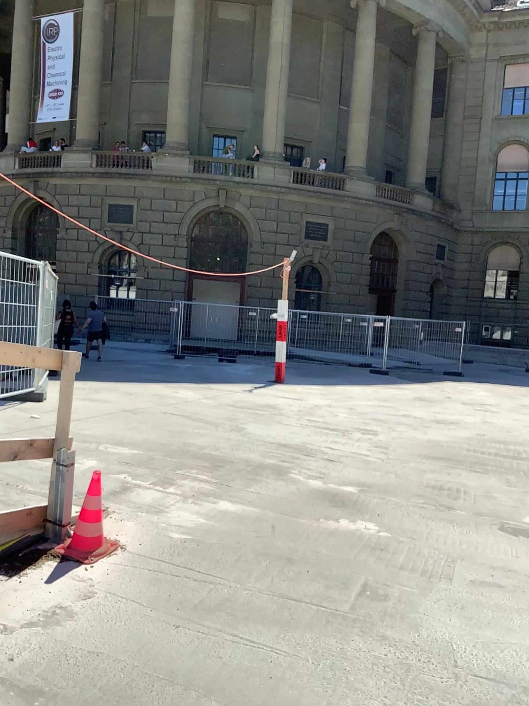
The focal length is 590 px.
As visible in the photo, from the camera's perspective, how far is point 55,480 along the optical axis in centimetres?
355

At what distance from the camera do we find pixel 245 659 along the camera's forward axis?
99.3 inches

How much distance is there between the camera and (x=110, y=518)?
12.7 feet

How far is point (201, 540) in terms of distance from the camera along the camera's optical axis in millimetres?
3650

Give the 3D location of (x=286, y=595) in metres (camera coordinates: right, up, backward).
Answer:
(0.11, -1.26, -3.04)

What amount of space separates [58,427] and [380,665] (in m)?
2.20

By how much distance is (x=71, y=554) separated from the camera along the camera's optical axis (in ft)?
10.9

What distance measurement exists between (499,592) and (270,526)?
4.65 ft

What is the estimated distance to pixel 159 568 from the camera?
3277 millimetres

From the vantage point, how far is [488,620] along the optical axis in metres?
2.92

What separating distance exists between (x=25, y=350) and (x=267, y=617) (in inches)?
76.7

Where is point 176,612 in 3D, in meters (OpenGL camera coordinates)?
(-0.43, -1.26, -2.85)

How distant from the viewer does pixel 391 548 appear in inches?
143

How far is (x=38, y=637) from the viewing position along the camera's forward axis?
259 centimetres

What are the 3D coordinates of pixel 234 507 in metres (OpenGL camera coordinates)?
(-0.22, -1.10, -4.16)
